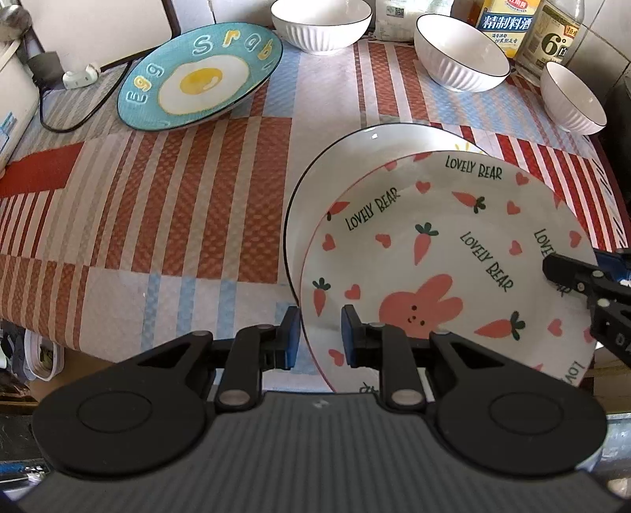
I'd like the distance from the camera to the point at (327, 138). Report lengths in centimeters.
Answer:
25.7 cm
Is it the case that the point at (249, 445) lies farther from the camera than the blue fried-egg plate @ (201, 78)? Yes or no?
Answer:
no
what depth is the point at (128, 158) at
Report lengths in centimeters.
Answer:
25.6 cm
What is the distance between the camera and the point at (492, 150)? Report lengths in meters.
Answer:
0.257 m
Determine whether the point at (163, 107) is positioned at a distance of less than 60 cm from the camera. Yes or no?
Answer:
yes
